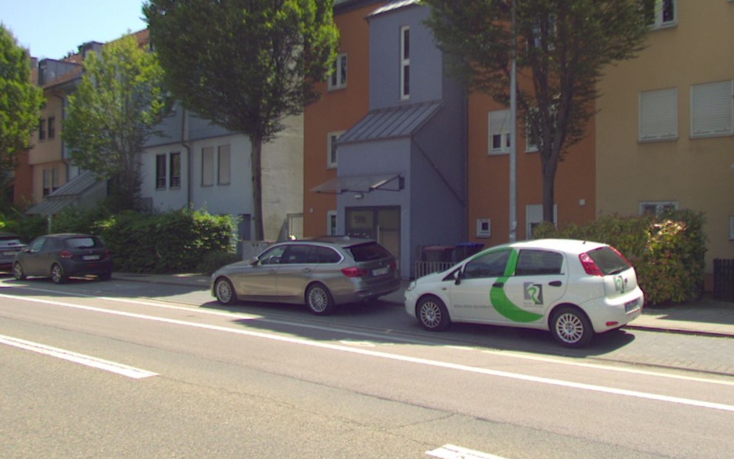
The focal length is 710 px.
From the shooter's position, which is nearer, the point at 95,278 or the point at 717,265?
the point at 717,265

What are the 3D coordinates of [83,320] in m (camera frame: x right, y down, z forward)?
(-5.00, 1.56, 12.67)

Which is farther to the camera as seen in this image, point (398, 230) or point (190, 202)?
point (190, 202)

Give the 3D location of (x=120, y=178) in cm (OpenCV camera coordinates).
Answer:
(-958, -192, 2772)

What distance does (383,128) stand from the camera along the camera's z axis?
68.8 feet

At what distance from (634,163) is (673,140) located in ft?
3.47

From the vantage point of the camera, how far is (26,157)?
1582 inches

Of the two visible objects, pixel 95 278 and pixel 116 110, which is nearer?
pixel 95 278

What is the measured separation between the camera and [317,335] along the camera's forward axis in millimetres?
11841

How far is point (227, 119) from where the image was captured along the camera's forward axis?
74.6 feet

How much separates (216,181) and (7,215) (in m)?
12.8

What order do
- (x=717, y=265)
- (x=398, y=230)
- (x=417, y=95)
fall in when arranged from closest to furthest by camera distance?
1. (x=717, y=265)
2. (x=398, y=230)
3. (x=417, y=95)

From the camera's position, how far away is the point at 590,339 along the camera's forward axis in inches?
404

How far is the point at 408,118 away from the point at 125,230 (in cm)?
1080

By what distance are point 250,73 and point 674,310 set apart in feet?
43.1

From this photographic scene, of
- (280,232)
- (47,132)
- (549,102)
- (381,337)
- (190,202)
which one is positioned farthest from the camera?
(47,132)

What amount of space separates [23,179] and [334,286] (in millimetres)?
32359

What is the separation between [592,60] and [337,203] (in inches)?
472

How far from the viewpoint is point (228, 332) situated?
460 inches

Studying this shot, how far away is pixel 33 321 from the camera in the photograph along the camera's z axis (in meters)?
11.8

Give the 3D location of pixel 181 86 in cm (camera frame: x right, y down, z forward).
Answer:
(-560, -418, 2149)

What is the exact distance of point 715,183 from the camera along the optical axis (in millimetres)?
16479

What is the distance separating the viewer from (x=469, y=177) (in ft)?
69.3
